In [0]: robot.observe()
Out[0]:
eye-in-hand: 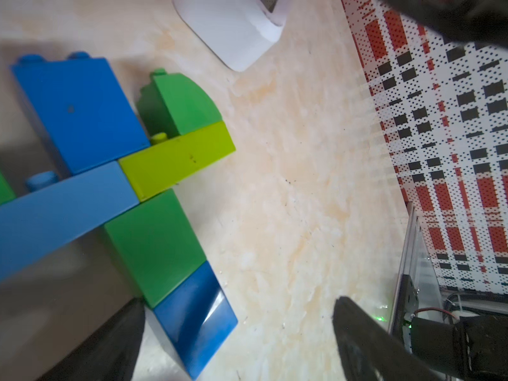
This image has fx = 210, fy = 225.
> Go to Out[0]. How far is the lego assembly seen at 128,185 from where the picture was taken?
About 86 millimeters
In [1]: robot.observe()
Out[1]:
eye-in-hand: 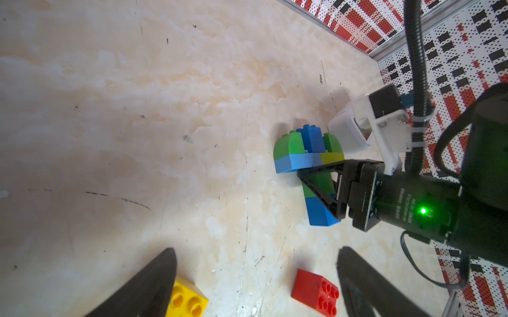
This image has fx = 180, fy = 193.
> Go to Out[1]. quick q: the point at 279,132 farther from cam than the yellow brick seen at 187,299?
Yes
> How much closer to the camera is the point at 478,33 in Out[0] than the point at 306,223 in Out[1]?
145 millimeters
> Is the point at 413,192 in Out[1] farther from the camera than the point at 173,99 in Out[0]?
Yes
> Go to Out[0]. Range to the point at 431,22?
About 112 millimeters
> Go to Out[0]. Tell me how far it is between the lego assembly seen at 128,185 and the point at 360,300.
About 314 millimeters
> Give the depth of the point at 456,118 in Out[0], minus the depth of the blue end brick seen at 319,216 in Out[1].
187 millimeters
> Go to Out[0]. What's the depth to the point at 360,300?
About 294 millimeters
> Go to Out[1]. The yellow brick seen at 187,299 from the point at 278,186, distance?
About 156 millimeters
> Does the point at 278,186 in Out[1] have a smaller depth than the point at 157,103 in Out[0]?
No
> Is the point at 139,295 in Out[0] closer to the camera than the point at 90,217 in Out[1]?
Yes
